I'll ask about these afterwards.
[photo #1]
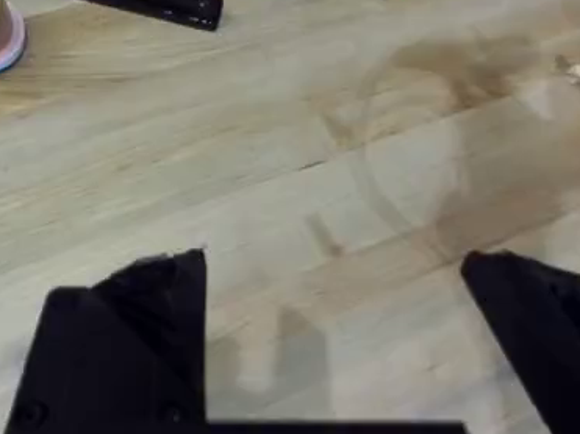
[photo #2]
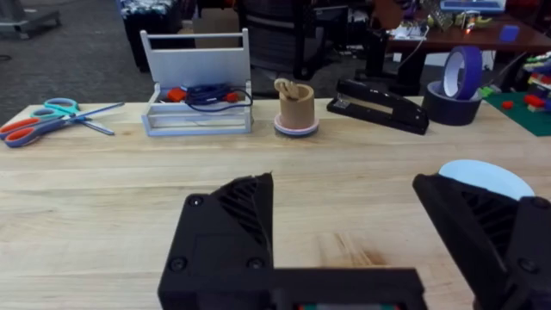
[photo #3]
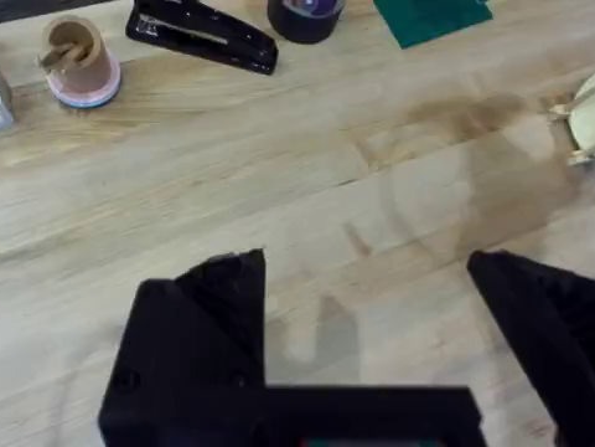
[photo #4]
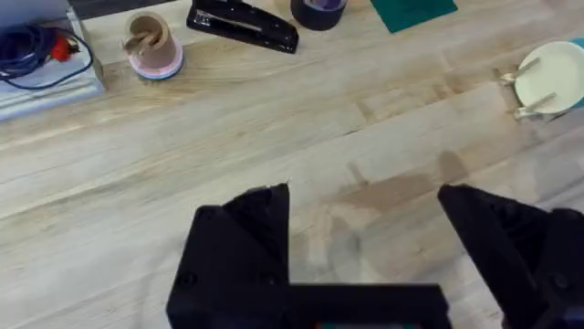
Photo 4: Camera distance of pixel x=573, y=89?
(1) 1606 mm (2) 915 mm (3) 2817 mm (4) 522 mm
4

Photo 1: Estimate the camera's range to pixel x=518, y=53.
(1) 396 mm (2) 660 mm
2

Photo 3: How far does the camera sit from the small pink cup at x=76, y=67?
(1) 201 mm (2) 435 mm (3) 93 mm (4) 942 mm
2

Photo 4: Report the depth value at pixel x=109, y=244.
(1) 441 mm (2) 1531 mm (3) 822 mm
1

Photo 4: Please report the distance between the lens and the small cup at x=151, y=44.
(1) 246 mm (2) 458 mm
2

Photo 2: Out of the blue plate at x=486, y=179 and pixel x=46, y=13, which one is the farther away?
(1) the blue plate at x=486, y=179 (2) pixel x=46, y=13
2

